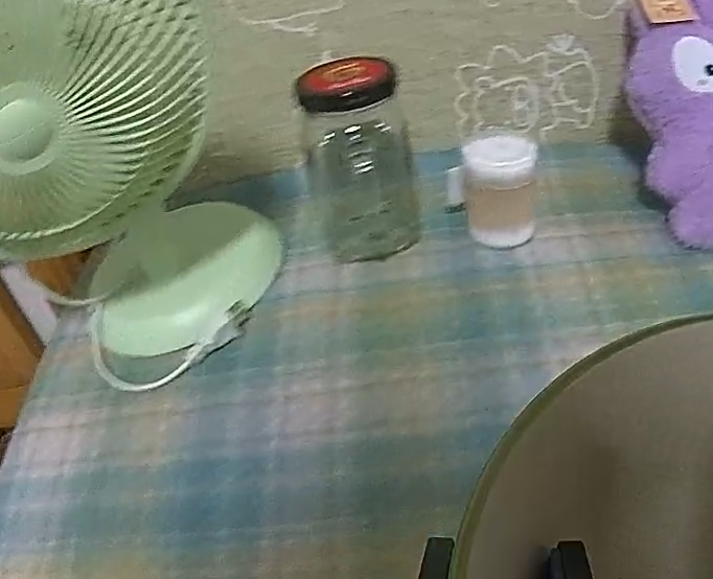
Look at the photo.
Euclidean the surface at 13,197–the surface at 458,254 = 31.3 centimeters.
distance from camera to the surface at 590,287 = 42.5 centimeters.
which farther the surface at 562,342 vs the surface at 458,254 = The surface at 458,254.
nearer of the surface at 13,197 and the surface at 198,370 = The surface at 13,197.
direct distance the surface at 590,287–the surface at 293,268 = 22.4 centimeters.
